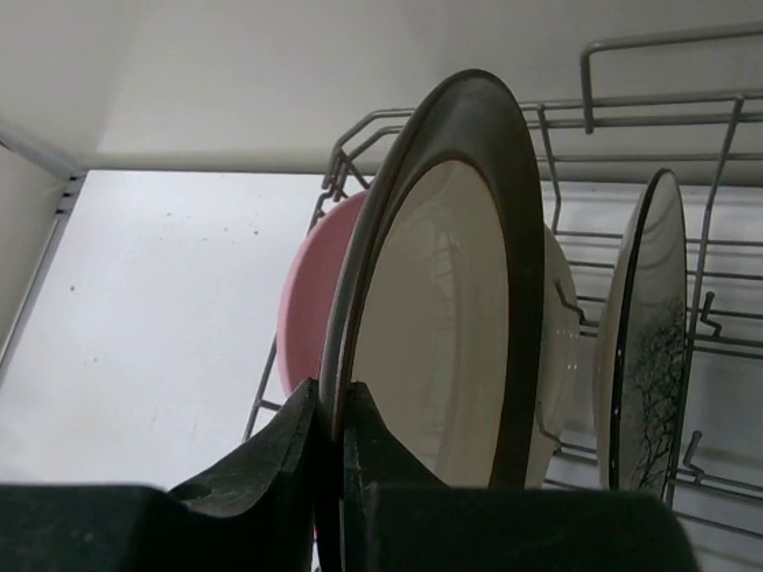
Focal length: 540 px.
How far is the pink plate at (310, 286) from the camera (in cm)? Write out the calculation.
Actual size ~ 11.5 cm
Edges: (285, 390), (333, 208)
Size in the image = sqrt((333 - 285)**2 + (390 - 208)**2) = 188 px
Distance from the camera = focal length * actual size / size in the image = 540 * 11.5 / 188 = 33.0 cm
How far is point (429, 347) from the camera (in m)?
0.209
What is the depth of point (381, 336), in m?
0.178
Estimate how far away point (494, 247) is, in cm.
24.8
